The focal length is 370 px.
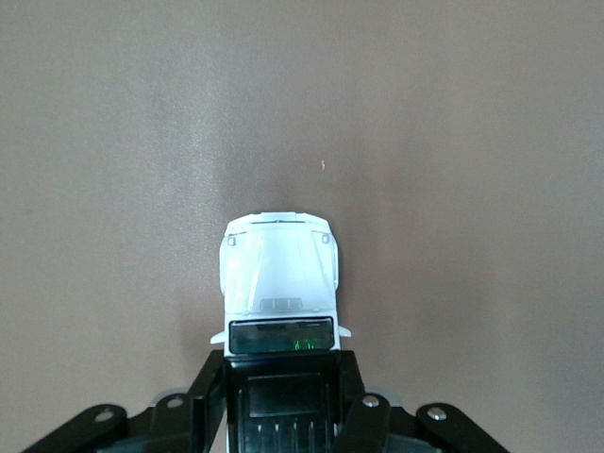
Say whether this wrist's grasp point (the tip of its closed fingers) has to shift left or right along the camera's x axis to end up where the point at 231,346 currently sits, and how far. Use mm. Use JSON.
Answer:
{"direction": "left", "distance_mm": 18}

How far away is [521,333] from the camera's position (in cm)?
18.5

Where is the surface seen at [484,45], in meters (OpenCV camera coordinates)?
(0.087, -0.089, 0.175)

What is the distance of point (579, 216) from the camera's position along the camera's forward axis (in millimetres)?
184

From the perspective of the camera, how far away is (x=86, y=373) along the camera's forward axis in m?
0.172

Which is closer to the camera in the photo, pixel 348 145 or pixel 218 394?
pixel 218 394

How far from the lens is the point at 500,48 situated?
175 mm

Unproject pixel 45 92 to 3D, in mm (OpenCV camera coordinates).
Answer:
(-117, -63, 163)

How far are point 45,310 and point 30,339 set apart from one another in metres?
0.016

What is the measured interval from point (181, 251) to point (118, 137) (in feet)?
0.196

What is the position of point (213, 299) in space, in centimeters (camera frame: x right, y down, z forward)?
(-4.3, 3.3, 17.4)

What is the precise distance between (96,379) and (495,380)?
7.77 inches

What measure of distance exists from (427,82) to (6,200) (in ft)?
0.666

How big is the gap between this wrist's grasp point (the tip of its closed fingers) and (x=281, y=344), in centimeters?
2.8

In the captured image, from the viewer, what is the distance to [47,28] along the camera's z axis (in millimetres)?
162

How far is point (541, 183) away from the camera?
181 millimetres

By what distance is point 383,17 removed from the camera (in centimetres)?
17.1

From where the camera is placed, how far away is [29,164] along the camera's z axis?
0.165 meters

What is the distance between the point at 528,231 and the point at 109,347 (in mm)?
212

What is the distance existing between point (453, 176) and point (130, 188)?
154 mm

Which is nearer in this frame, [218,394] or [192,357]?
[218,394]

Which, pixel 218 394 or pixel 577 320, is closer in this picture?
pixel 218 394

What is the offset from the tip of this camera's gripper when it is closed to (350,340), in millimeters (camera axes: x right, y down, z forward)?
(33, -8, 15)

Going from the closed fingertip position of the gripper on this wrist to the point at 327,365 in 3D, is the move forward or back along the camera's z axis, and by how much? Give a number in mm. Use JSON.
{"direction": "back", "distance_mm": 24}

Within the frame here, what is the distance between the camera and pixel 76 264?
0.554ft
